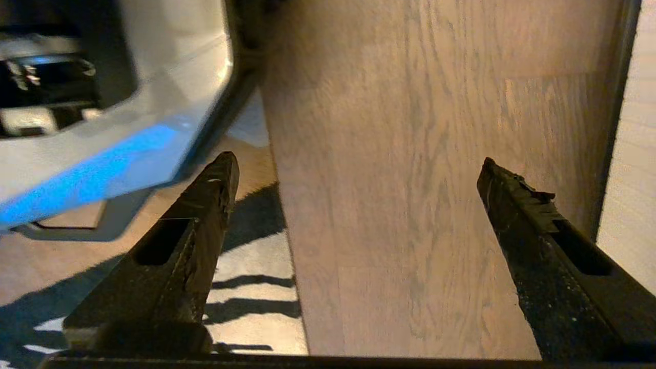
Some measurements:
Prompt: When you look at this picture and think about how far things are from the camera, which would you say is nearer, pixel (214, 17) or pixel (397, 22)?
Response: Pixel (214, 17).

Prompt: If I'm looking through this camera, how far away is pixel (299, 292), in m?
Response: 0.643 metres.

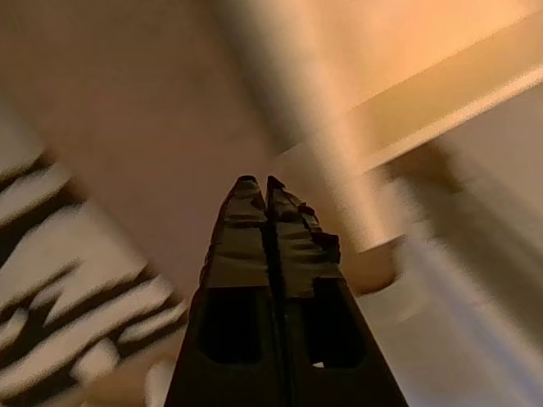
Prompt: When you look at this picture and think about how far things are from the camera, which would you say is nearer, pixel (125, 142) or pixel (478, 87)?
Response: Pixel (478, 87).

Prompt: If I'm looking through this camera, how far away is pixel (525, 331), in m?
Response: 0.657 metres.

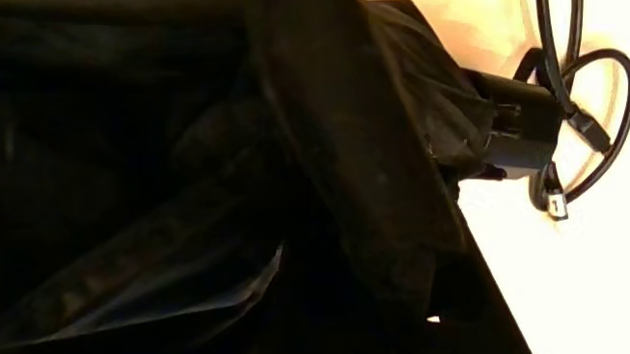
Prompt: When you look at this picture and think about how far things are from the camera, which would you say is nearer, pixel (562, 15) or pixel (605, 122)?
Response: Pixel (562, 15).

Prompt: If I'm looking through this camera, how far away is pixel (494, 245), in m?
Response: 0.276 metres.

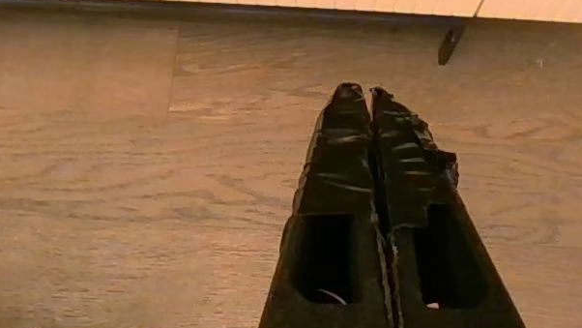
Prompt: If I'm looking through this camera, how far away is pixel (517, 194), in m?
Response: 0.720 metres.

